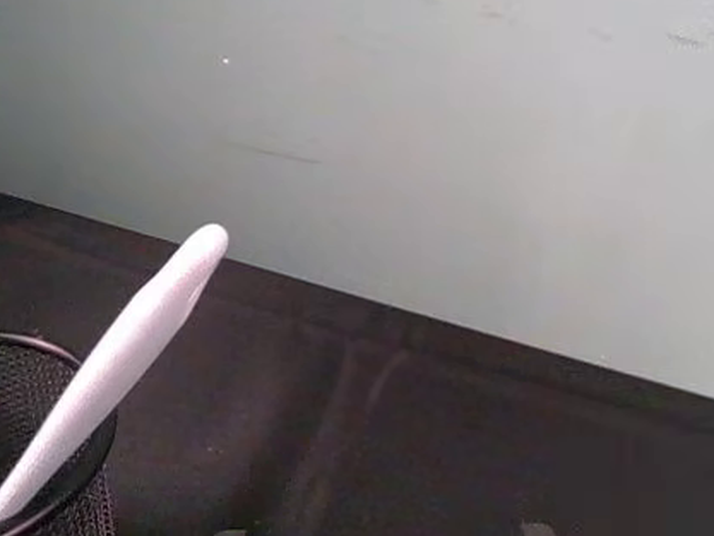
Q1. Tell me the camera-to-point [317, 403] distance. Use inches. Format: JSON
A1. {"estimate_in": 13.6}

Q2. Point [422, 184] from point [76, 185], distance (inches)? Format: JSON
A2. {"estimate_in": 17.8}

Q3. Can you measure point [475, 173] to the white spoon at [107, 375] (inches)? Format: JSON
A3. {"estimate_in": 23.3}

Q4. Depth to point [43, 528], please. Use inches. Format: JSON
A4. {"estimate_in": 6.2}

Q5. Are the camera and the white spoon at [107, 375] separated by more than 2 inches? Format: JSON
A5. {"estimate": true}

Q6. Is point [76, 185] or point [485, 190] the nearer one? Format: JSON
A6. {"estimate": "point [485, 190]"}

